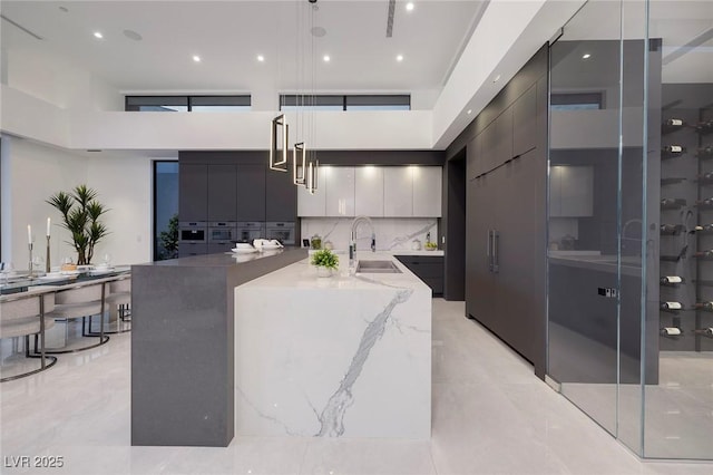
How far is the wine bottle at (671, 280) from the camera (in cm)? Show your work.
Endpoints: (660, 280), (683, 279)
Actual size ~ 18.6 cm
Apparent size = sqrt((683 - 660)**2 + (280 - 279)**2) = 23 px
Focal length ~ 310 px
Depth = focal length * actual size / apparent size = 310 * 18.6 / 23 = 250.7 cm
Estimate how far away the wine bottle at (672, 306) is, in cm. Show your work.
Endpoints: (660, 306), (682, 306)
Actual size ~ 17.3 cm
Apparent size = 682 - 660 = 22 px
Depth = focal length * actual size / apparent size = 310 * 17.3 / 22 = 243.8 cm
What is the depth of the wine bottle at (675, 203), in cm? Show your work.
Endpoints: (660, 203), (686, 203)
Actual size ~ 21.1 cm
Apparent size = 686 - 660 = 26 px
Depth = focal length * actual size / apparent size = 310 * 21.1 / 26 = 251.6 cm
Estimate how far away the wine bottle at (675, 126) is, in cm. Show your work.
Endpoints: (661, 129), (686, 123)
Actual size ~ 20.7 cm
Apparent size = sqrt((686 - 661)**2 + (129 - 123)**2) = 26 px
Depth = focal length * actual size / apparent size = 310 * 20.7 / 26 = 246.8 cm
